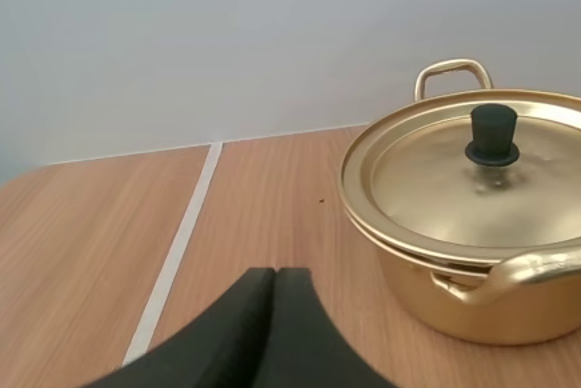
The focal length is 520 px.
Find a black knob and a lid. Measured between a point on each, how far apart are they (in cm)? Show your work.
Black knob: at (491, 147), depth ≈ 26.4 cm
Lid: at (479, 178), depth ≈ 25.9 cm
Difference in the image plane ≈ 1.7 cm
Depth difference = 26.4 - 25.9 = 0.5 cm
Total distance = √(difference in the image plane² + depth difference²) = √(1.7² + 0.5²) = 1.8 cm
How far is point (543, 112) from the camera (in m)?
0.32
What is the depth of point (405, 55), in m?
0.46
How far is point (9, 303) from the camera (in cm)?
34.7
